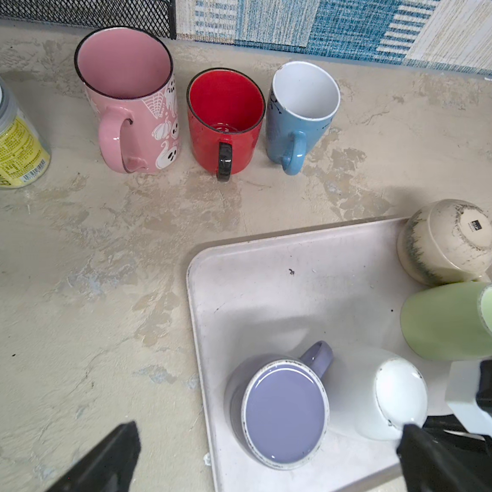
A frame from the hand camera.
Q: If the robot shifts sideways to the camera's right, does it go away from or toward the pink mug at (x=124, y=65)?
(1) away from (2) toward
A: 1
Q: Imagine walking toward the camera from a point far beyond both objects along its line of sight. Which would you reach second, the red mug at (x=226, y=100) or the lavender mug at (x=275, y=391)?
(1) the red mug (2) the lavender mug
A: 2
Q: For a vector drawn from the pink mug at (x=124, y=65) to the white mug at (x=375, y=383) in image coordinates, does its horizontal component point left or right?
(1) right (2) left
A: 1
Q: Would a small leftward shift of the gripper, as seen by the wrist camera, take it away from or toward the green mug at (x=463, y=321)?
(1) toward (2) away from
A: 2
Q: If the camera pans steadily, which direction, right or left, makes the white mug at (x=375, y=383) drop out of view soonest?
(1) right (2) left
A: 2
Q: If the lavender mug at (x=275, y=391) were exchanged with the green mug at (x=463, y=321), would the lavender mug at (x=275, y=391) have to travel leftward in the camera's view?
(1) no (2) yes
A: 1
